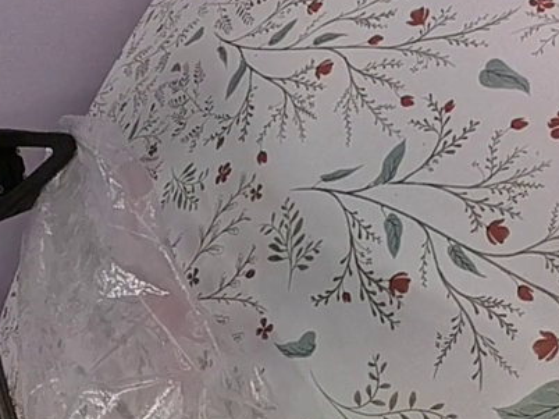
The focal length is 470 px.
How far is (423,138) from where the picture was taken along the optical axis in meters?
0.240

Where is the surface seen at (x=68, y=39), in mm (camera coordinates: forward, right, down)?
(645, -322, -259)

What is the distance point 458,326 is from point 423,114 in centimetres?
11.6

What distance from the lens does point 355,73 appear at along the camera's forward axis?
0.293 meters

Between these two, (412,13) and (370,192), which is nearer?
(370,192)

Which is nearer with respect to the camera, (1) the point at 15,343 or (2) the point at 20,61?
(1) the point at 15,343

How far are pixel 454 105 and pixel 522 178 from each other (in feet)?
0.195

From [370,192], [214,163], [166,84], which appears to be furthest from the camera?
[166,84]

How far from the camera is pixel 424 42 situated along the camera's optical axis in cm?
26.3

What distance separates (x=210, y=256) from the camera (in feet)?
1.067

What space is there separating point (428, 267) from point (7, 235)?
669 millimetres

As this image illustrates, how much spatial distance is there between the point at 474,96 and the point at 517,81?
24 mm

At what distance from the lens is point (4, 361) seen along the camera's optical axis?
0.571 metres

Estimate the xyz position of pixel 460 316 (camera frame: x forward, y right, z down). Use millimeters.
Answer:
(193, 79, 47)

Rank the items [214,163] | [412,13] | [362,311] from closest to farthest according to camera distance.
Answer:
[362,311], [412,13], [214,163]

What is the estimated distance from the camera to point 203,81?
42.5 centimetres

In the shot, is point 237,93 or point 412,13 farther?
point 237,93

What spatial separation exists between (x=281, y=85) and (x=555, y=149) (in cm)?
20.5

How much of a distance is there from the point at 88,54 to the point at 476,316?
67.8 centimetres

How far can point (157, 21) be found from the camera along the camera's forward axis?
58.6 cm

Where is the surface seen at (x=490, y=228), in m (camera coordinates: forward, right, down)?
(0.198, 0.094, 0.008)

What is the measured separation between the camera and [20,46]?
0.601 metres

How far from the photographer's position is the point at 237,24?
0.427 meters
